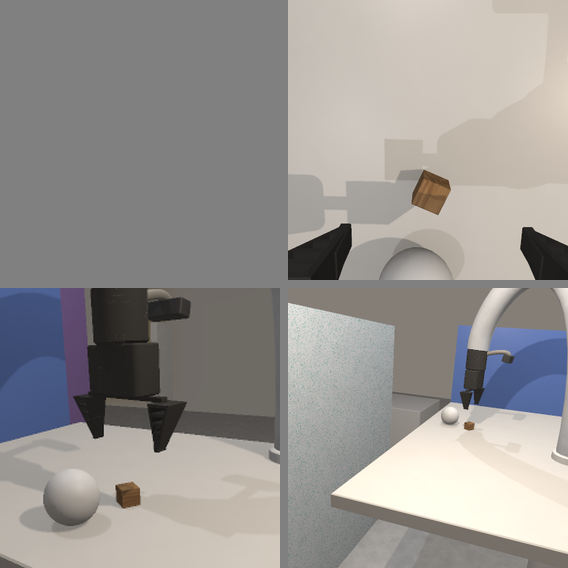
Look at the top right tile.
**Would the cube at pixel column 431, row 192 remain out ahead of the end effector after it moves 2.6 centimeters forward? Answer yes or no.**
Yes

